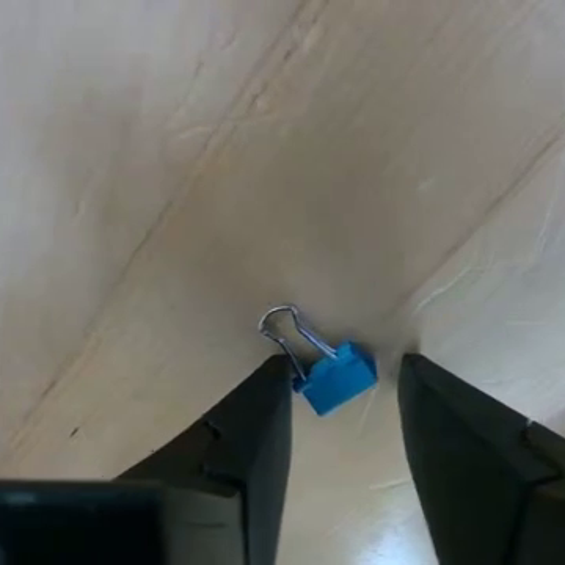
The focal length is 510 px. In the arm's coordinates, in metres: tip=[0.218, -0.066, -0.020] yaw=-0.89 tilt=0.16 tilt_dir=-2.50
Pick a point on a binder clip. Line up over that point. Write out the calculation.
Binder clip: at (336, 377)
Where the gripper would land: (330, 376)
Error right in the image ≈ 0.000 m
Error up in the image ≈ 0.004 m
Image right, in the arm's axes = (cos(yaw), sin(yaw)) = (cos(-0.89), sin(-0.89)) = (0.629, -0.777)
Image up, in the arm's axes = (-sin(yaw), cos(yaw)) = (0.777, 0.629)
Move = error right × image right + error up × image up = 0.000 × (0.629, -0.777) + 0.004 × (0.777, 0.629) = (0.003, 0.003) m
Goal = tip + move = (0.218, -0.066) + (0.003, 0.003) = (0.221, -0.063) m
Distance to move = √(0.003² + 0.003²) = 0.004 m
Lined up already (within 0.02 m)? 0.004 < 0.02, so yes
